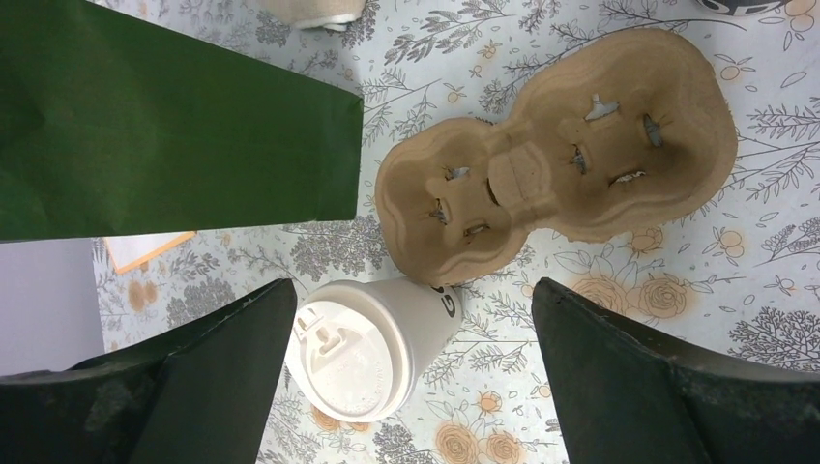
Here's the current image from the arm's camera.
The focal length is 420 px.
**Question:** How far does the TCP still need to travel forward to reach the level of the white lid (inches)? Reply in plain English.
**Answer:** I'd say 0.8 in.

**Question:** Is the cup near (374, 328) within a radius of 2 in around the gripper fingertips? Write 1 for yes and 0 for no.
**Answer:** 0

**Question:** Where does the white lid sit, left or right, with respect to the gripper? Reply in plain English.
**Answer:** That's left.

